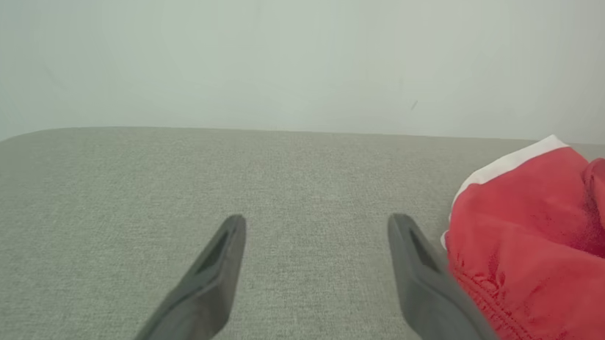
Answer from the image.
Out of pixel <58, 219> and pixel <155, 148>, closest to the camera is pixel <58, 219>.
